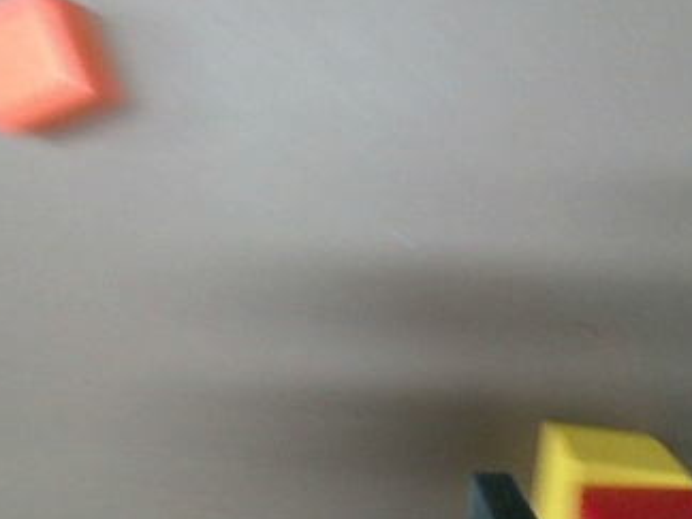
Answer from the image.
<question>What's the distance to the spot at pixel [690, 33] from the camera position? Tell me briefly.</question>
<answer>About 372 mm.</answer>
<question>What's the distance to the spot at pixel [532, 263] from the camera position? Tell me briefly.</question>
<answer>About 393 mm.</answer>
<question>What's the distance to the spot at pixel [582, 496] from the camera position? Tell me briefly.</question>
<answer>About 347 mm.</answer>
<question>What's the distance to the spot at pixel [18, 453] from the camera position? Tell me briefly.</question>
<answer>About 423 mm.</answer>
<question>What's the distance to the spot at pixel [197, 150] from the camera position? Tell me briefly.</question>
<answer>About 393 mm.</answer>
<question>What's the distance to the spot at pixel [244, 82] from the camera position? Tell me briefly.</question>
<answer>About 386 mm.</answer>
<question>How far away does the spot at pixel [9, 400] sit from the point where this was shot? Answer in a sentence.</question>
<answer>The camera is 419 mm from the spot at pixel [9, 400].</answer>
